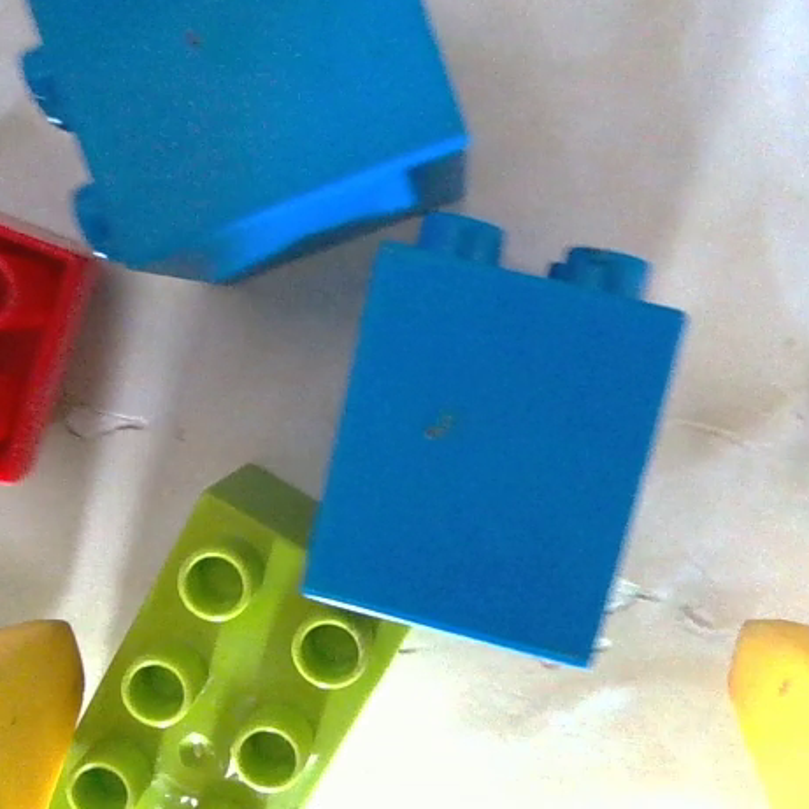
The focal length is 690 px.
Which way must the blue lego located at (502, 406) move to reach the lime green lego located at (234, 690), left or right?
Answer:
Left
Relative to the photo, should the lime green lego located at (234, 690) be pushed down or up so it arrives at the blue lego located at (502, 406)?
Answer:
Up
